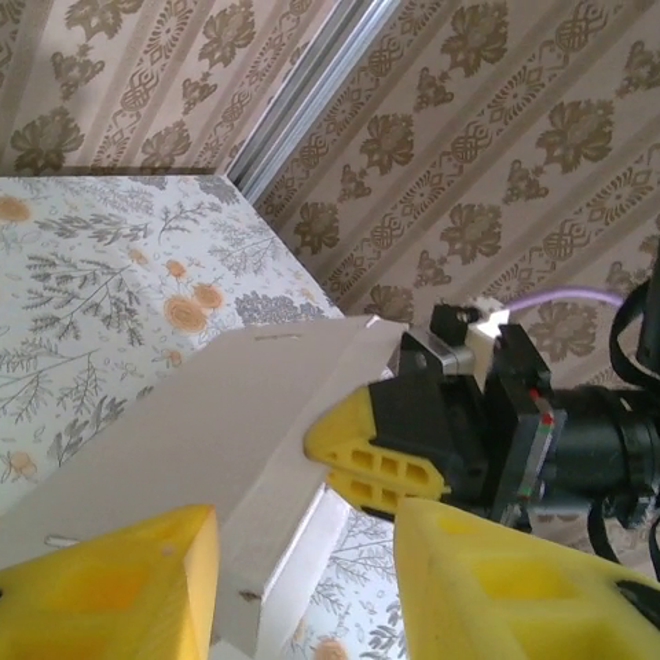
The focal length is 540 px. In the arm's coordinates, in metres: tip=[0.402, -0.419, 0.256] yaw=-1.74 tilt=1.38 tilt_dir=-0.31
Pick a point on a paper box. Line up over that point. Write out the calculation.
Paper box: at (184, 446)
Going straight down, the gripper lands: below the picture
Gap right in the picture ≈ 0.025 m
Gap up in the picture ≈ 0.122 m
Picture right, in the arm's axes = (cos(yaw), sin(yaw)) = (cos(-1.74), sin(-1.74)) = (-0.168, -0.986)
Picture up, in the arm's axes = (-sin(yaw), cos(yaw)) = (0.986, -0.168)
Move = gap right × picture right + gap up × picture up = 0.025 × (-0.168, -0.986) + 0.122 × (0.986, -0.168) = (0.116, -0.045) m
Target = tip + move = (0.402, -0.419) + (0.116, -0.045) = (0.518, -0.464) m
Length of the move = √(0.116² + (-0.045)²) = 0.124 m
Lined up to begin with (within 0.02 m)? 0.124 ≥ 0.02, so no
